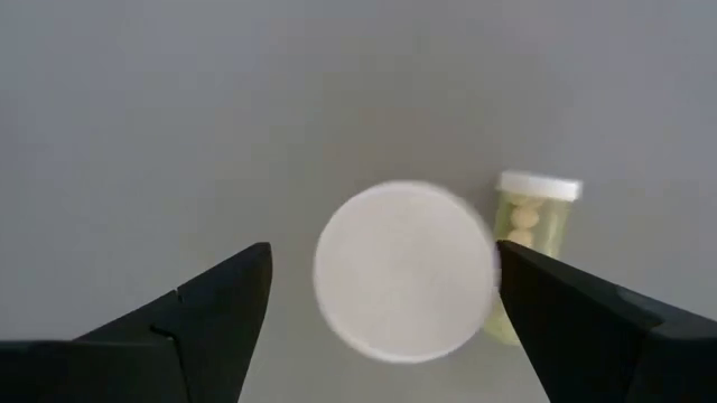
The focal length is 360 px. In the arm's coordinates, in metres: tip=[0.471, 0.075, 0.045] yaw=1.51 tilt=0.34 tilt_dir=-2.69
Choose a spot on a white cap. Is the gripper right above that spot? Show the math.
White cap: at (406, 284)
Where the gripper would land: (391, 262)
Offset right in the image ≈ 0.005 m
Offset up in the image ≈ 0.000 m
Image right, in the arm's axes = (cos(yaw), sin(yaw)) = (cos(1.51), sin(1.51)) = (0.061, 0.998)
Image up, in the arm's axes = (-sin(yaw), cos(yaw)) = (-0.998, 0.061)
Move = offset right × image right + offset up × image up = 0.005 × (0.061, 0.998) + 0.000 × (-0.998, 0.061) = (0.000, 0.005) m
New position = tip + move = (0.471, 0.075) + (0.000, 0.005) = (0.471, 0.080) m
Distance to move = √(0.000² + 0.005²) = 0.005 m
Lined up (within 0.02 m)? 0.005 < 0.02, so yes
